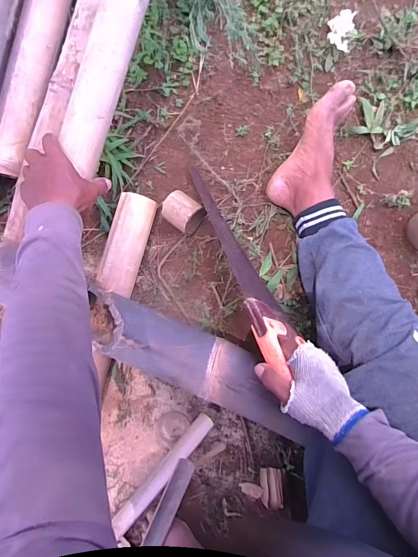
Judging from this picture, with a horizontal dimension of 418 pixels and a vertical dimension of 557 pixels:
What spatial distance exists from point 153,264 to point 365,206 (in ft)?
1.371

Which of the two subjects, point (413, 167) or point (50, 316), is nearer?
point (50, 316)

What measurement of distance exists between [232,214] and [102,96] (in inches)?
11.35

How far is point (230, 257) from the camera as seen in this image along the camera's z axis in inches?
22.56

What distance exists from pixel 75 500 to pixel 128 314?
11.89 inches

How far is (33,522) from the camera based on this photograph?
0.786 feet

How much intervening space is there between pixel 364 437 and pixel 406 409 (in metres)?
0.071

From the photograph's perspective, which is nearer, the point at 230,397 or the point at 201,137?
the point at 230,397

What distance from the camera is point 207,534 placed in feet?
2.102

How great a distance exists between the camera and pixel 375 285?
1.659 ft

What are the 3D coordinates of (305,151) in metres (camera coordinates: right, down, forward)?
(0.162, -0.214, 0.573)

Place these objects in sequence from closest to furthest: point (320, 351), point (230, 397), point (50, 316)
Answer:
point (50, 316) < point (320, 351) < point (230, 397)

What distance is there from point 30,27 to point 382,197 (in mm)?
708

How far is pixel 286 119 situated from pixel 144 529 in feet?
2.732

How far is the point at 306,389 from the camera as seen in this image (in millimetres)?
431

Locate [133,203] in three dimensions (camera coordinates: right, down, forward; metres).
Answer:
(-0.140, -0.139, 0.630)

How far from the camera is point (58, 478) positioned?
260 millimetres

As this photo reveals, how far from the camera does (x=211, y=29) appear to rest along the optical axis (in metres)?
0.679

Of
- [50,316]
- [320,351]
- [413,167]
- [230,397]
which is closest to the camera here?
[50,316]

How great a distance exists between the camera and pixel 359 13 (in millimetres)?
632

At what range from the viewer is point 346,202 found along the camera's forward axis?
63.7 cm

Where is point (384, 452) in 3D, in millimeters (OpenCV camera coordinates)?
(200, 198, 388)
